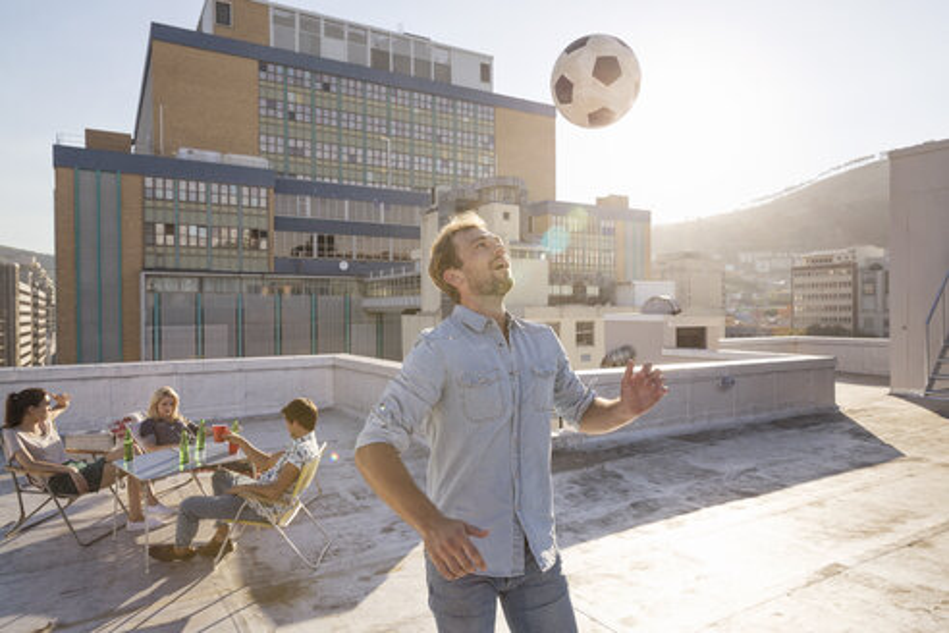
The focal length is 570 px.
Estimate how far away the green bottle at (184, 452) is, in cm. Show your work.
Edge pixels: (183, 431), (183, 469)
Physical size ≈ 36.3 cm
Size in the image = 469 - 431 = 38 px
Distance = focal length · physical size / size in the image = 570 · 36.3 / 38 = 544.5 cm
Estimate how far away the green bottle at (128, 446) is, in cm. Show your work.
Edge pixels: (128, 426), (128, 462)
Physical size ≈ 34.8 cm
Size in the image = 462 - 426 = 36 px
Distance = focal length · physical size / size in the image = 570 · 34.8 / 36 = 551.0 cm
